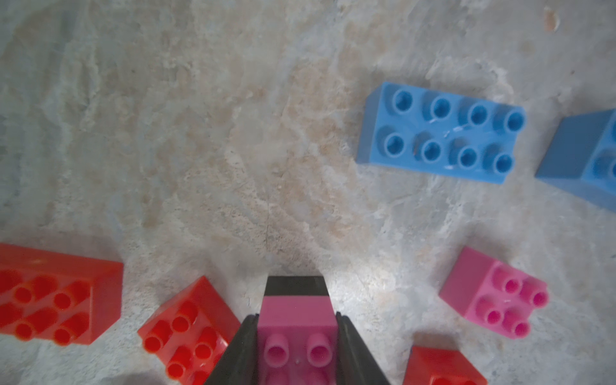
Let me know the depth of the spot at pixel (358, 222).
=> 109 millimetres.
Let me know the depth of the pink brick @ (294, 313).
=> 79 millimetres.
Let me know the depth of the spot at pixel (388, 263).
=> 113 millimetres.
Let me know the depth of the spot at pixel (443, 216).
=> 109 millimetres.
Let me know the depth of the spot at pixel (352, 134).
=> 101 millimetres.
